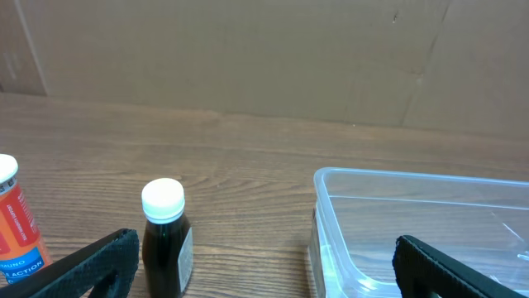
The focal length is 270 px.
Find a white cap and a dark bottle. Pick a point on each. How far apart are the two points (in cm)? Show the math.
White cap: pixel (162, 193), depth: about 20.0 cm
Dark bottle: pixel (168, 238), depth: about 19.9 cm
Gap in the image plane: about 3.4 cm
Depth gap = 20.0 - 19.9 = 0.1 cm
Total distance = sqrt(gap in the image plane^2 + depth gap^2) = sqrt(3.4^2 + 0.1^2) = 3.4 cm
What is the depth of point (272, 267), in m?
0.278
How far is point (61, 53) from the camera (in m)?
0.534
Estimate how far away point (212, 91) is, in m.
0.585
